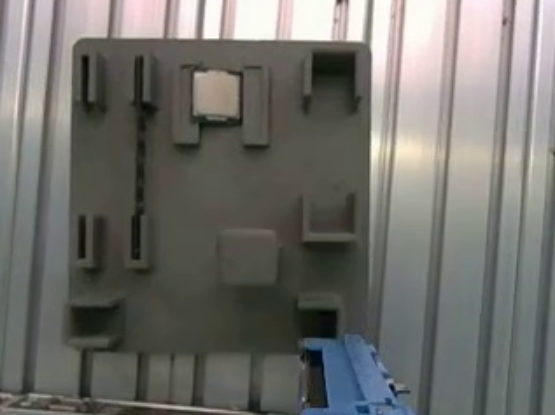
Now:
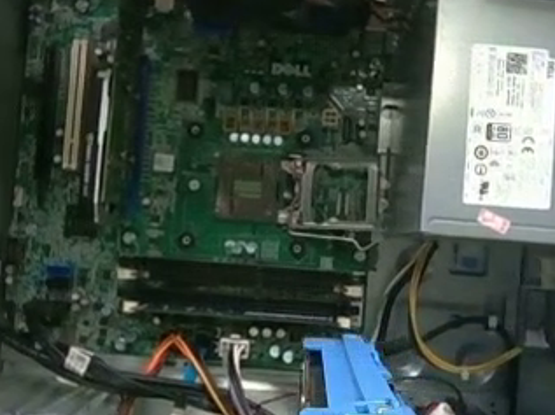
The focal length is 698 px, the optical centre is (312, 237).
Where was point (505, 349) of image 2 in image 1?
out of view
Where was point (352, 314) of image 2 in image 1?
out of view
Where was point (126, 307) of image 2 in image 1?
out of view
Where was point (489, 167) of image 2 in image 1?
out of view
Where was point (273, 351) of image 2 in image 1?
out of view
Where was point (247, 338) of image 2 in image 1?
out of view
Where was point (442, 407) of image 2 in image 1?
out of view
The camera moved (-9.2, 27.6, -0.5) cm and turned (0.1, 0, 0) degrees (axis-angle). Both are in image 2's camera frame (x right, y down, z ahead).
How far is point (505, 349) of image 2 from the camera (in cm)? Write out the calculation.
Same point in image 1: out of view, so can't triangulate
Estimated depth ~ 48.3 cm
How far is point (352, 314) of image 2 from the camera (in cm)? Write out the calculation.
Same point in image 1: out of view, so can't triangulate
Estimated depth ~ 45.6 cm
